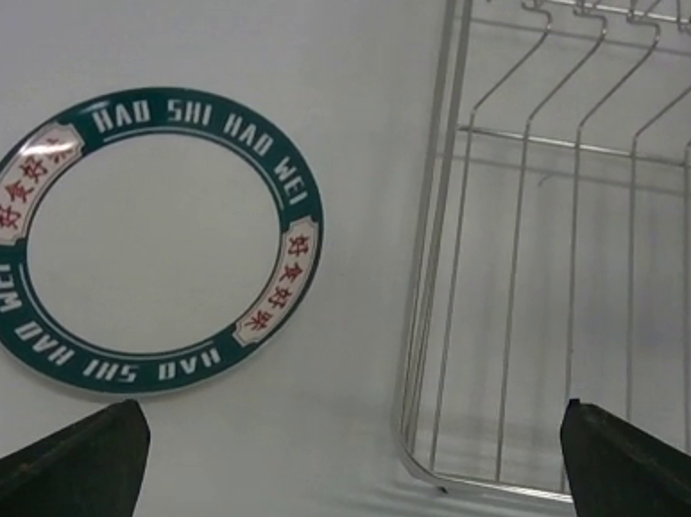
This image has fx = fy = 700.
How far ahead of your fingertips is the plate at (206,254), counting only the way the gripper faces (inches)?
7.4 inches
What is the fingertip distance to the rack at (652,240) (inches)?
11.7 inches
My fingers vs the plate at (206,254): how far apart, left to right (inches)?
3.3 inches to the left
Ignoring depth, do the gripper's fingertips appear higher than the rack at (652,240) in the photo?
no
